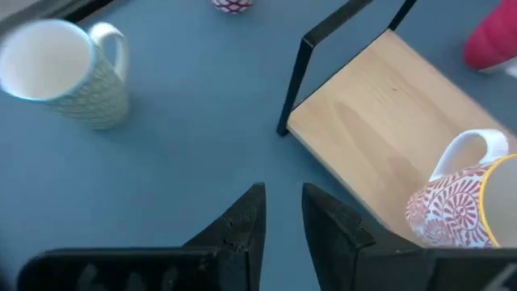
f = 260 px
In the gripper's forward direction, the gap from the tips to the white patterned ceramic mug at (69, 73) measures 20.9 cm.
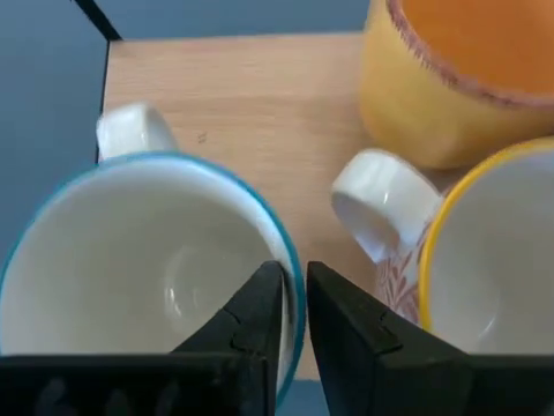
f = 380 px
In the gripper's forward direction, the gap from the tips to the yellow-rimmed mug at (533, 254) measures 1.6 cm.
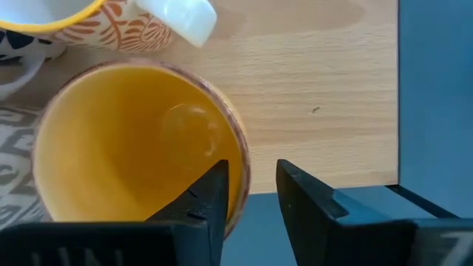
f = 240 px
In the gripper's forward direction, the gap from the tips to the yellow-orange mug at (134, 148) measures 4.0 cm.
